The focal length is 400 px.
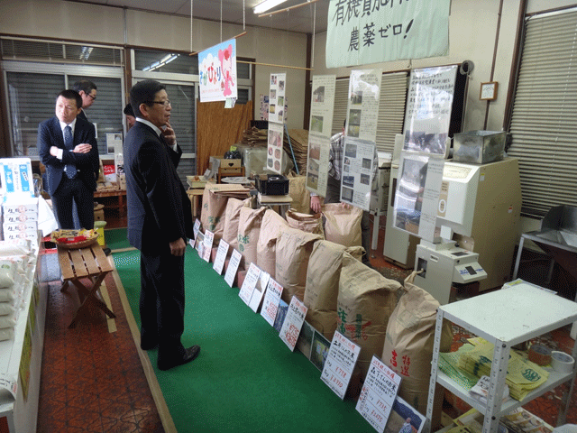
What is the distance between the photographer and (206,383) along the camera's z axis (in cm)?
235

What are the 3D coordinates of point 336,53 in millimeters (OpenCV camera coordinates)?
(305, -1028, 2510)

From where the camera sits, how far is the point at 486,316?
153 centimetres

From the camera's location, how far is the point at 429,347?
1.82m

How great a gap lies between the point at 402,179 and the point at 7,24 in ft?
18.6

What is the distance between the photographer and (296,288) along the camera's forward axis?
277 cm

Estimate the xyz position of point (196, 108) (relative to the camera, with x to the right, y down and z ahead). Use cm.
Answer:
(-156, -182, 670)

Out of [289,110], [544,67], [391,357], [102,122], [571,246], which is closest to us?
[391,357]

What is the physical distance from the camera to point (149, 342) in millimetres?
2654

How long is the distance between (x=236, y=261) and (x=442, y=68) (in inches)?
91.0

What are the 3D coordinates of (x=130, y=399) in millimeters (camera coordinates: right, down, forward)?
(-889, 1026, 2232)

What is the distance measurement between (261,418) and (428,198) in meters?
1.49

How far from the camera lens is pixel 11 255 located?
2.47m

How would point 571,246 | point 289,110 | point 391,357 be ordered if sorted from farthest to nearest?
point 289,110 → point 571,246 → point 391,357

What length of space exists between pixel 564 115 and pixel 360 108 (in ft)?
7.20

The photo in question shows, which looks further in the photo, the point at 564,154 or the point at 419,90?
the point at 564,154

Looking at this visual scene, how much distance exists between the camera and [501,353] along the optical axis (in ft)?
4.46

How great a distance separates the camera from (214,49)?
3979 millimetres

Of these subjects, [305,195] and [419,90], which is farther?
[305,195]

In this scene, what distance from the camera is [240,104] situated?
7016 mm

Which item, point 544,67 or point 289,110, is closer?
point 544,67

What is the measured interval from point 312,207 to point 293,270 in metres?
1.36

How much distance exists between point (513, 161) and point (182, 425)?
334cm
